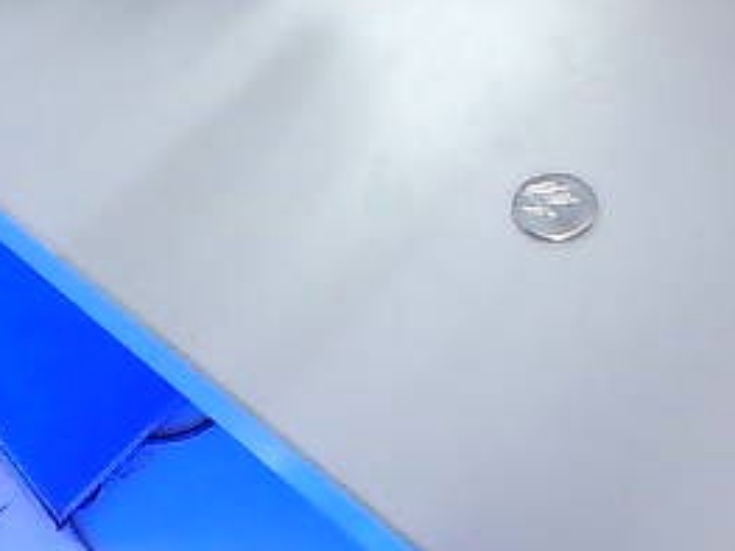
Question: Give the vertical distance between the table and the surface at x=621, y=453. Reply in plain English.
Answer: Its height is 0 in.

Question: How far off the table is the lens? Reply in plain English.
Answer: The camera is at 10 in.

